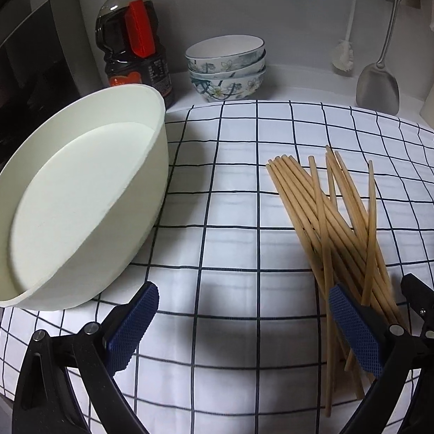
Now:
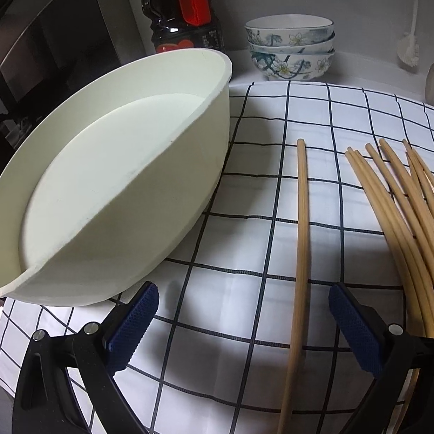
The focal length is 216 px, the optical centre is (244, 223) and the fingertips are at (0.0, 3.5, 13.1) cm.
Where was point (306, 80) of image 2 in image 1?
[239, 99]
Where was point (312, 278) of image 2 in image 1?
[237, 267]
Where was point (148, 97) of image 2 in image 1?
[104, 126]
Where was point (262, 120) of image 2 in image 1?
[198, 143]
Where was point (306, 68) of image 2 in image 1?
[237, 90]
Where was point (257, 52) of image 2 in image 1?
[195, 79]
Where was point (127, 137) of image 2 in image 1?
[91, 166]
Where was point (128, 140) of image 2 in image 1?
[92, 168]
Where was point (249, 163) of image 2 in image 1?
[187, 183]
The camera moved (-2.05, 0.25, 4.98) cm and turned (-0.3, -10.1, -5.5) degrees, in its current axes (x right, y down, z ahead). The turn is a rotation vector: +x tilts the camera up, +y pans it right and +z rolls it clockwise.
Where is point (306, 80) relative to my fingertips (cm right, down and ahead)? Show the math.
Same point in image 1: (239, 99)
Lens distortion: too large to triangulate
Depth by eye ≈ 22.3 cm
Right of the camera ≈ 8.0 cm
Down from the camera ≈ -18.4 cm
Offset = (right, down, depth) - fingertips = (8.0, -18.4, 22.3) - (0.0, 3.5, 13.1) = (8.0, -21.9, 9.2) cm
Between the fingers? no
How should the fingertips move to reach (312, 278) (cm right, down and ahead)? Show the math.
Same point in image 1: (237, 267)
Lens distortion: too large to triangulate
Depth by eye ≈ 12.1 cm
Right of the camera ≈ 4.1 cm
Down from the camera ≈ 3.2 cm
Offset = (right, down, depth) - fingertips = (4.1, 3.2, 12.1) - (0.0, 3.5, 13.1) = (4.1, -0.3, -1.0) cm
Between the fingers? maybe
